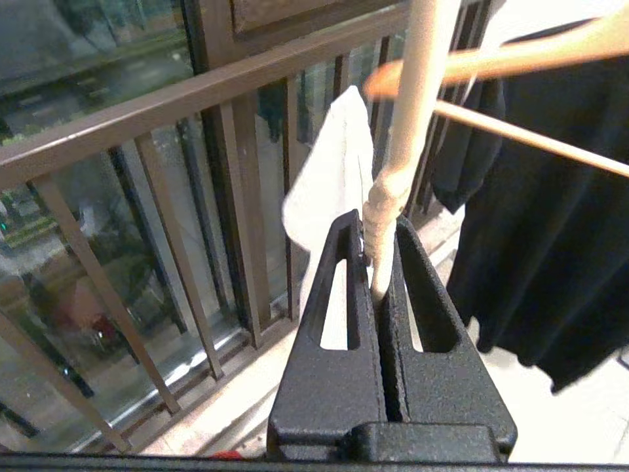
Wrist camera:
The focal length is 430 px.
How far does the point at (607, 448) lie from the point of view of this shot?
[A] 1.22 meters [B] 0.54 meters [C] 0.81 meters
A
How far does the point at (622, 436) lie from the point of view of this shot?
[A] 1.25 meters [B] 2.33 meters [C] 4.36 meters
A
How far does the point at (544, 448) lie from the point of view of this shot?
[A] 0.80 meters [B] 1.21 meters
B
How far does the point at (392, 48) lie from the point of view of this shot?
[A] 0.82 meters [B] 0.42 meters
A
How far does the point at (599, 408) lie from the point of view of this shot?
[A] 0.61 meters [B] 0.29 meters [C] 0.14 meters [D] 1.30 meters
D
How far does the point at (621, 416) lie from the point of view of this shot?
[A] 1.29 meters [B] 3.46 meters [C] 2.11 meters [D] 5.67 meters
A
